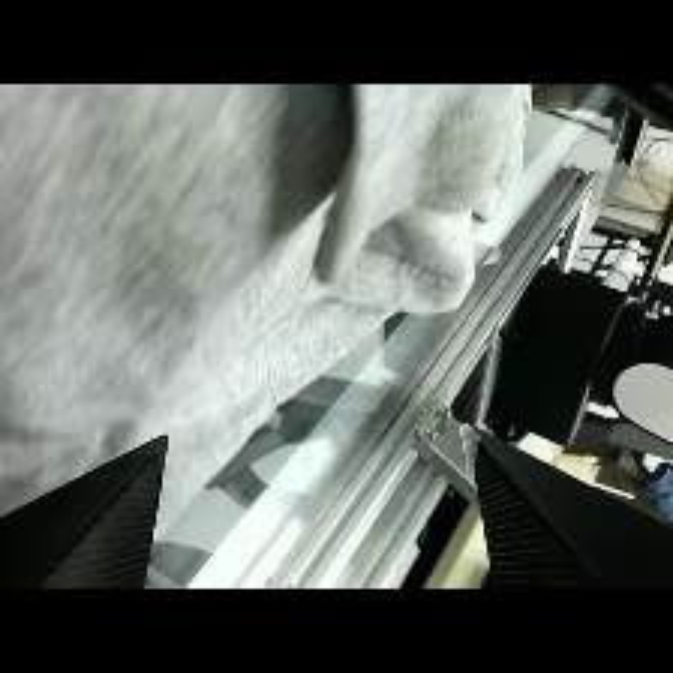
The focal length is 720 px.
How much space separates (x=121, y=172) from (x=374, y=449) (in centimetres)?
30.8

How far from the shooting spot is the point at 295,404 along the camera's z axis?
341mm

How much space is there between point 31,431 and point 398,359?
0.841 feet

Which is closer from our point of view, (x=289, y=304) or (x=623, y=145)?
(x=289, y=304)

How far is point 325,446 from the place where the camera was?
14.20 inches

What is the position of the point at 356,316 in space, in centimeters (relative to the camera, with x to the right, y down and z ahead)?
(1.9, -1.4, 32.9)

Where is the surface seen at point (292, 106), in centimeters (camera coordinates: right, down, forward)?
(-0.6, -7.2, 21.5)

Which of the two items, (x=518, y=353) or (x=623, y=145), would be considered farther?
(x=623, y=145)

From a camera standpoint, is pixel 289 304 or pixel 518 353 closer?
pixel 289 304

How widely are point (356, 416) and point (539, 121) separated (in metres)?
0.254

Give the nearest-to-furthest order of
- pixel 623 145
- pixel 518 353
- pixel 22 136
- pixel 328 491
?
pixel 22 136 < pixel 328 491 < pixel 518 353 < pixel 623 145

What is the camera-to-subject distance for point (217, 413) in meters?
0.259

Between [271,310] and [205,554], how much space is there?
10.9cm

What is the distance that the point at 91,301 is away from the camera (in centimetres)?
18.1

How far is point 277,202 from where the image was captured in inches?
9.14

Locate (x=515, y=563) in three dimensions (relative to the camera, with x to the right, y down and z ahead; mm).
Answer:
(30, 32, 108)

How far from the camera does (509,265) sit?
55.8 cm

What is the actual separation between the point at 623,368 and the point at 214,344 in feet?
1.291

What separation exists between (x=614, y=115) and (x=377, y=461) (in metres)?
0.471

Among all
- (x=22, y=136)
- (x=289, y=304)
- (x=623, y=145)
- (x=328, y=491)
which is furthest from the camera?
(x=623, y=145)

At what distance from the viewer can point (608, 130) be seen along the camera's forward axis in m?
0.708

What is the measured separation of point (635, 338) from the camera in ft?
1.764

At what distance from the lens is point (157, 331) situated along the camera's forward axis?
0.686 ft
